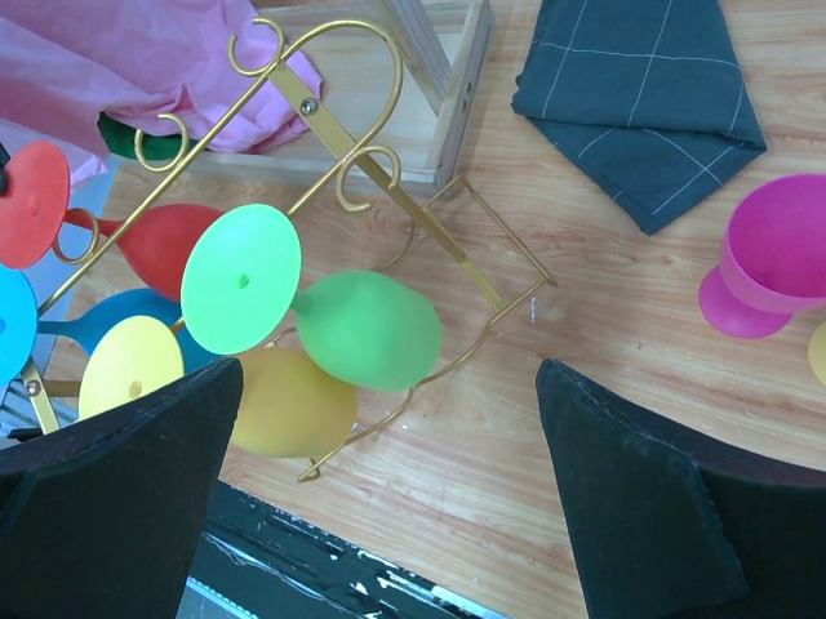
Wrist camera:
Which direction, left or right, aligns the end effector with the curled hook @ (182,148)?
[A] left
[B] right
[A] left
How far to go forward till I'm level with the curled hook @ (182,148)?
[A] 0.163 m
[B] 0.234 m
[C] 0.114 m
[A] 0.163 m
